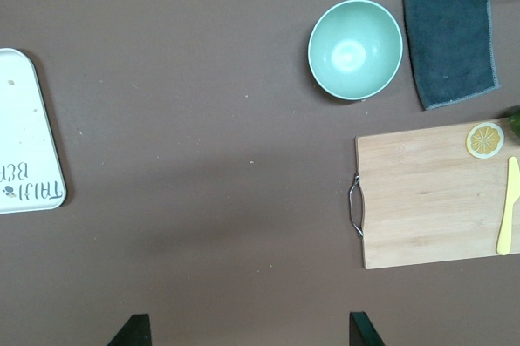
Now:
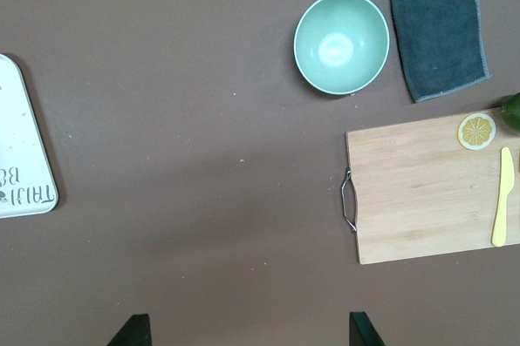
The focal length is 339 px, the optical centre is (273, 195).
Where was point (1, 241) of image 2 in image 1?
[7, 236]
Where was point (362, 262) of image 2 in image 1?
[367, 267]
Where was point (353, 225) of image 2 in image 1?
[360, 229]
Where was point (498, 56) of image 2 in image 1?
[508, 66]
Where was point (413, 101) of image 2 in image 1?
[423, 109]
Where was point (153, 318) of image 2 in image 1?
[155, 318]
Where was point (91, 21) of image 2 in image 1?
[106, 19]
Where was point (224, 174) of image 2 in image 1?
[233, 175]
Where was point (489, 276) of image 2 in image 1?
[493, 284]
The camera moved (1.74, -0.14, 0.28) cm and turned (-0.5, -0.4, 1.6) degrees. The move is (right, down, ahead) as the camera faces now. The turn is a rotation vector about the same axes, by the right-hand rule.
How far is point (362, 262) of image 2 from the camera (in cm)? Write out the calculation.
Same point in image 1: (367, 267)
Lens distortion: small
Corrected for the turn = (367, 267) rotated by (0.5, 0.4, -1.6) degrees = (371, 261)
Shift in x = 371 - 362 = 9 px, too small to triangulate
Depth ≈ 59.8 cm
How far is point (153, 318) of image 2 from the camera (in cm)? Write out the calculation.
Same point in image 1: (155, 318)
Lens distortion: small
Corrected for the turn = (155, 318) rotated by (0.5, 0.4, -1.6) degrees = (161, 318)
Shift in x = 161 - 153 = 8 px, too small to triangulate
Depth ≈ 65.1 cm
